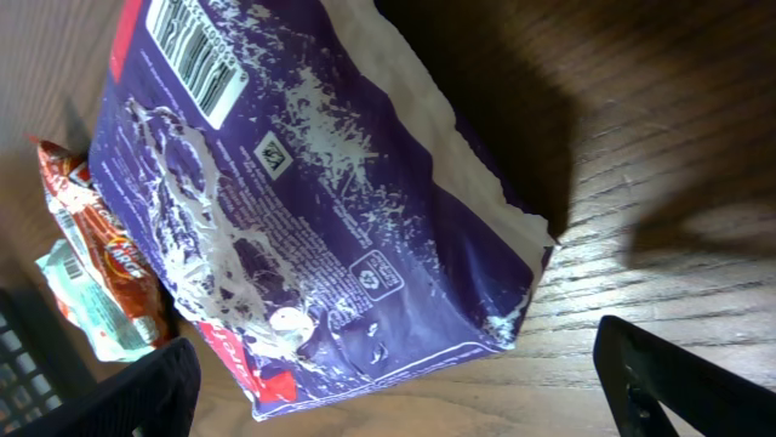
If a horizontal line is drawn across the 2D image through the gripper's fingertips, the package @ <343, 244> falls above it.
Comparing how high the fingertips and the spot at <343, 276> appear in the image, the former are lower.
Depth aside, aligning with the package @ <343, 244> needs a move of 0.9 cm to the left and 3.0 cm up.
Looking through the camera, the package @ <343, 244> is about 8.5 cm away.
